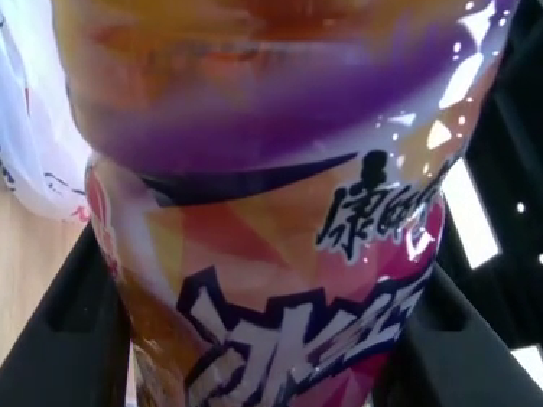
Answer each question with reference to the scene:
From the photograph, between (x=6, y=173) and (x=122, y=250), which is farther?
(x=6, y=173)

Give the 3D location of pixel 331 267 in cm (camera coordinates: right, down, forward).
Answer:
(0.8, 0.9, 6.9)

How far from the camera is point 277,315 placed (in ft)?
0.235

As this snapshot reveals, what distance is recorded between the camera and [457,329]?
0.087m

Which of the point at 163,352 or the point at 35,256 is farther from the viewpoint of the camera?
the point at 35,256

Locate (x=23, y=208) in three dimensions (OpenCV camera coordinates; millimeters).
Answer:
(-134, 3, 242)

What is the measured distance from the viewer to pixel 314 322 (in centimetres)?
7.3

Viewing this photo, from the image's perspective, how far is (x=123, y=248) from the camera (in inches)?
2.82

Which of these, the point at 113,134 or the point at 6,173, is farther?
the point at 6,173

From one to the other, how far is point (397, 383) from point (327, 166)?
0.149 ft

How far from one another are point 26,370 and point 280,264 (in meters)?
0.043

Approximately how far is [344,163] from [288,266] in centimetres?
1.6

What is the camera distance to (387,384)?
0.090m

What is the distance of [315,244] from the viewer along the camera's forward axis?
67mm

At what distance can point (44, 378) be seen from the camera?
6.8 cm

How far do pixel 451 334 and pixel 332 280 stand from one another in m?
0.028

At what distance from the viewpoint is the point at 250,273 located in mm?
68

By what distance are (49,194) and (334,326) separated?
19.5 centimetres

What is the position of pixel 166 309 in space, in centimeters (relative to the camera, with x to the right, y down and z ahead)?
(-1.7, 1.7, 7.3)

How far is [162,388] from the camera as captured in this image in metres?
0.087
